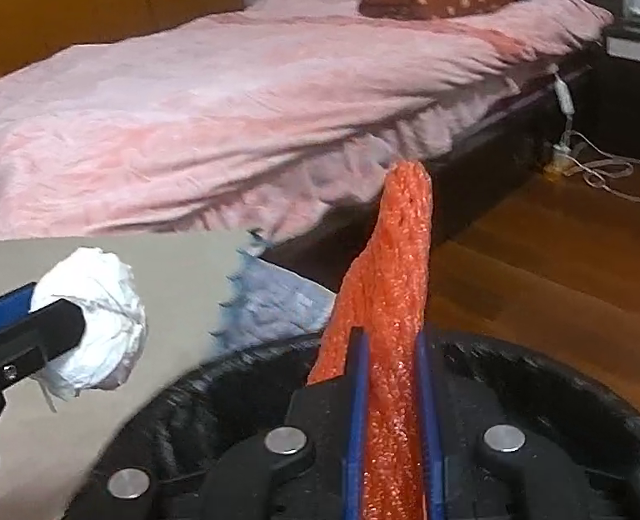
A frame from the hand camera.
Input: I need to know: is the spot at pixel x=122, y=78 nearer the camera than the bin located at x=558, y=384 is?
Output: No.
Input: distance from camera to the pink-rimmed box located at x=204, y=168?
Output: Not in frame.
